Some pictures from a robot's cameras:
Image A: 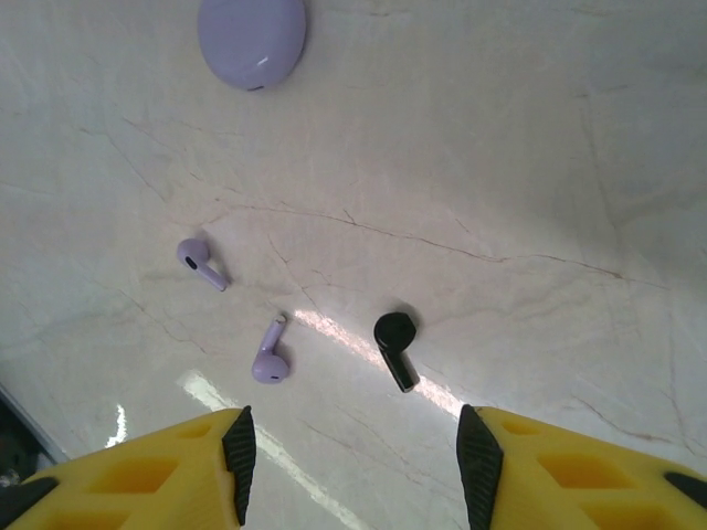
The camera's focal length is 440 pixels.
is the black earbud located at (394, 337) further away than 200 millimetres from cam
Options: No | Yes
No
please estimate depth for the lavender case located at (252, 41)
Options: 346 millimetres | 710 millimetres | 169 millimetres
169 millimetres
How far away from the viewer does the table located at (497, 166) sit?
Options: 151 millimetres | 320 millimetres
151 millimetres
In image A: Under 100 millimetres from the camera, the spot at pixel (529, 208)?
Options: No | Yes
No
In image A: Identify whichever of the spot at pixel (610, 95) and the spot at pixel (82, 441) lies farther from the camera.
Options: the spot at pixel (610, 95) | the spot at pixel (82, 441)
the spot at pixel (82, 441)
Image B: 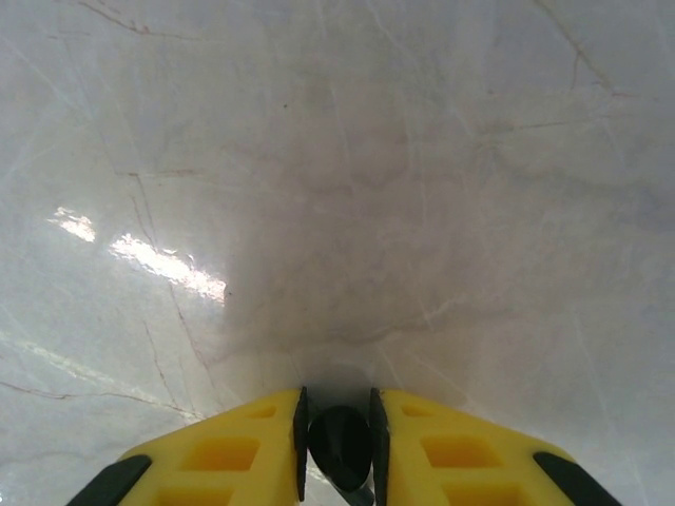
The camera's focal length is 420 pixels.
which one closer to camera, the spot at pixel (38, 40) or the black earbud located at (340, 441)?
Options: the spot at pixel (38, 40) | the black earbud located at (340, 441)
the spot at pixel (38, 40)
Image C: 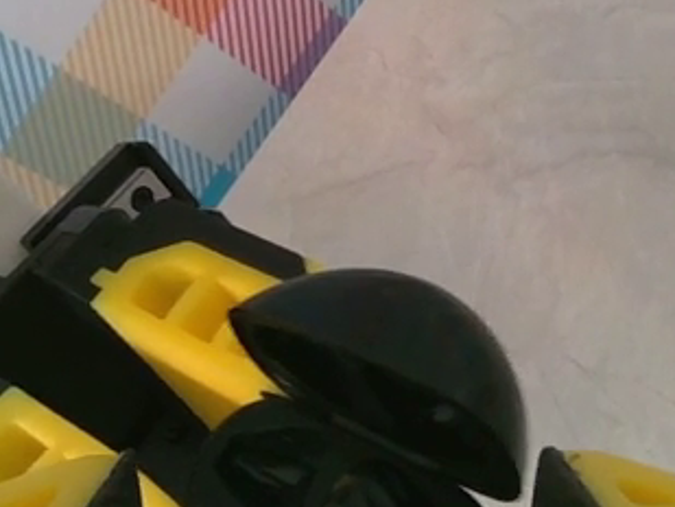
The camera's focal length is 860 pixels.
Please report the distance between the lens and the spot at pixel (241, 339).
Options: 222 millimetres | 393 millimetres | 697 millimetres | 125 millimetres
125 millimetres
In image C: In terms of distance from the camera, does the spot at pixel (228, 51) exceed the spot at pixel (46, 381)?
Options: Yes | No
Yes
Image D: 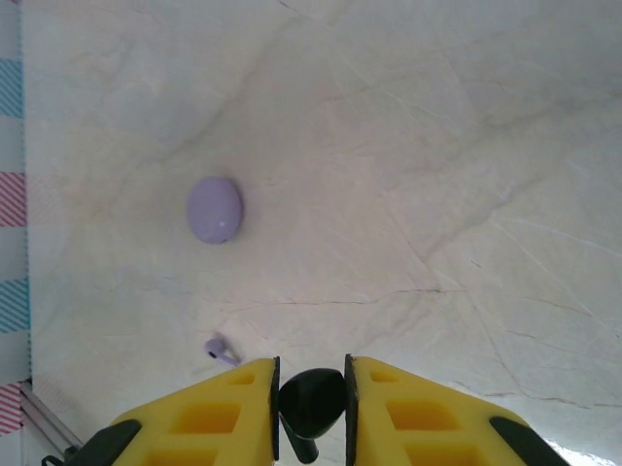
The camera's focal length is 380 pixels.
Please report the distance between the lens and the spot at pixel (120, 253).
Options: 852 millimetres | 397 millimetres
397 millimetres
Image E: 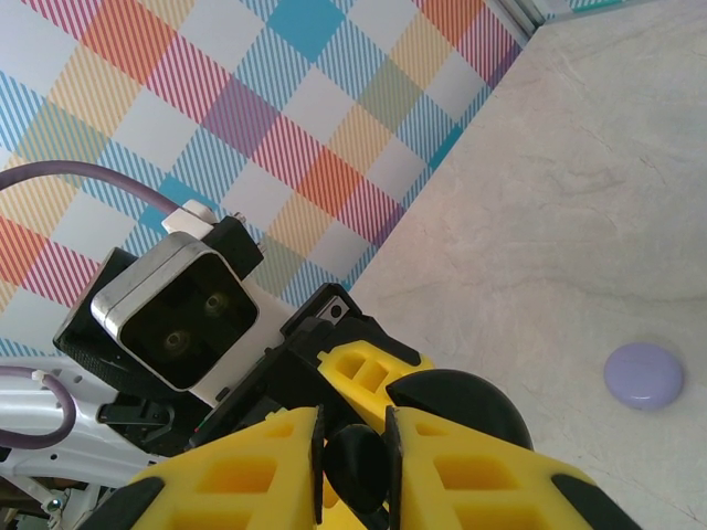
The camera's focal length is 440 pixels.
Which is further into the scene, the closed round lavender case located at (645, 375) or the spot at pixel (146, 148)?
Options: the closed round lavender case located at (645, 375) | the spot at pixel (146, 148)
the spot at pixel (146, 148)
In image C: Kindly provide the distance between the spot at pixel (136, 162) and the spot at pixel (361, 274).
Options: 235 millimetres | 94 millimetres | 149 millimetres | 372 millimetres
94 millimetres
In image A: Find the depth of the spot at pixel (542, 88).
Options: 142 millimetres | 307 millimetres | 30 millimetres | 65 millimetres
142 millimetres
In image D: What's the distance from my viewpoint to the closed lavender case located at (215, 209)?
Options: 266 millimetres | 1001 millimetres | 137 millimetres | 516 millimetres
266 millimetres
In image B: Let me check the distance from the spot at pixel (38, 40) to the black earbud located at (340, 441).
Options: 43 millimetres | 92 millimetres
92 millimetres
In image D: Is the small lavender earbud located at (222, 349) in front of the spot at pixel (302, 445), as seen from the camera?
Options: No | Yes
No
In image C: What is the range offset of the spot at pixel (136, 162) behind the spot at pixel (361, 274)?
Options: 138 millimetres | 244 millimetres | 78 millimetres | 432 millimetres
78 millimetres
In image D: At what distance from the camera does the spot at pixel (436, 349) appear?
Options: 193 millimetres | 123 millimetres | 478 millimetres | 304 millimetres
193 millimetres
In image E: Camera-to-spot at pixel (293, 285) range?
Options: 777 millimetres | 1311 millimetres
777 millimetres
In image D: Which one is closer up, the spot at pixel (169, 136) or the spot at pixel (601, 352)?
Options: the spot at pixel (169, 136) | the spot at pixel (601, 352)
the spot at pixel (601, 352)
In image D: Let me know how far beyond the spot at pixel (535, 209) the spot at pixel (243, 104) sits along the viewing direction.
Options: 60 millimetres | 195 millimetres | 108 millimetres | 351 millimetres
108 millimetres
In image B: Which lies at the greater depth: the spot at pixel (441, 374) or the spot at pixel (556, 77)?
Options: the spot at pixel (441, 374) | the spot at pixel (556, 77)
the spot at pixel (441, 374)
